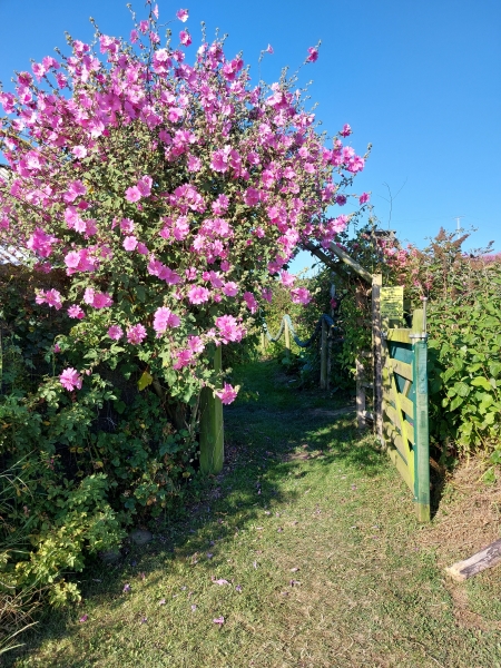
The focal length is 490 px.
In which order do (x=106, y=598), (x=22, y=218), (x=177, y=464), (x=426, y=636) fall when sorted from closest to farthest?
1. (x=426, y=636)
2. (x=106, y=598)
3. (x=22, y=218)
4. (x=177, y=464)

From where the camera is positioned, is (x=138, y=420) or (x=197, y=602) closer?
(x=197, y=602)

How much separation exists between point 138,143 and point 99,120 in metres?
0.37

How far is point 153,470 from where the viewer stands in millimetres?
3582

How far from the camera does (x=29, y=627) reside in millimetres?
2559

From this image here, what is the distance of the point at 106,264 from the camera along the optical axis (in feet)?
10.4

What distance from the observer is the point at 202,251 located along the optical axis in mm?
3348

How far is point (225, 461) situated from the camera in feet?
15.9

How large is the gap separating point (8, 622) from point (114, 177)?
2643 millimetres

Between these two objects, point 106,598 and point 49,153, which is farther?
point 49,153

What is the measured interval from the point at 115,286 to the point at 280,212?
51.2 inches

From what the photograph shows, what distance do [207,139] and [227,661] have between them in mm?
3254

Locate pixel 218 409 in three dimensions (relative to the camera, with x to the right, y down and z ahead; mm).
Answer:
(-295, 699, 4605)

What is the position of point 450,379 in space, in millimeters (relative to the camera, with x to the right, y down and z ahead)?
(1475, 333, 3652)

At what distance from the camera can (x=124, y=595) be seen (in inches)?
114

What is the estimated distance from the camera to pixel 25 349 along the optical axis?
3.29m

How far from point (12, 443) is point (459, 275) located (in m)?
4.64

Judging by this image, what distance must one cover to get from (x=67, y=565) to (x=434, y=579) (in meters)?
2.08

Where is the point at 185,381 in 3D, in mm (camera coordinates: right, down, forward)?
(-450, 327, 3418)

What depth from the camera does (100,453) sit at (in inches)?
137

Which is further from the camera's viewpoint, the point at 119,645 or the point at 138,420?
the point at 138,420

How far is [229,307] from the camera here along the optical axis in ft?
12.0

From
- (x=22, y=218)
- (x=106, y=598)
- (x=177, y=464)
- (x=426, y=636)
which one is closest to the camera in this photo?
(x=426, y=636)
